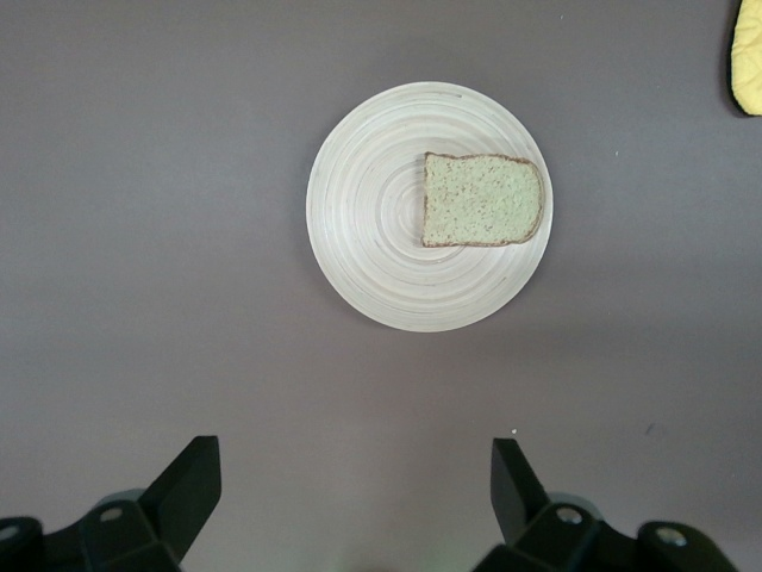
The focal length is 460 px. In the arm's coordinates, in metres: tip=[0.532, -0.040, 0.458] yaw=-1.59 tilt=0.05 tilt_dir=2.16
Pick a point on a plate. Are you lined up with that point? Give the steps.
Plate: at (411, 286)
Spot straight below the gripper: (391, 298)
Gap right in the image ~ 0.026 m
Gap up in the image ~ 0.014 m
Image right, in the arm's axes = (cos(yaw), sin(yaw)) = (cos(-1.59), sin(-1.59)) = (-0.019, -1.000)
Image up, in the arm's axes = (-sin(yaw), cos(yaw)) = (1.000, -0.019)
Move = gap right * image right + gap up * image up = 0.026 * (-0.019, -1.000) + 0.014 * (1.000, -0.019) = (0.014, -0.026) m
New position = tip + move = (0.532, -0.040) + (0.014, -0.026) = (0.546, -0.066) m
Distance to move = sqrt(0.014**2 + (-0.026)**2) = 0.030 m
Lined up (within 0.02 m)? 0.030 >= 0.02, so no
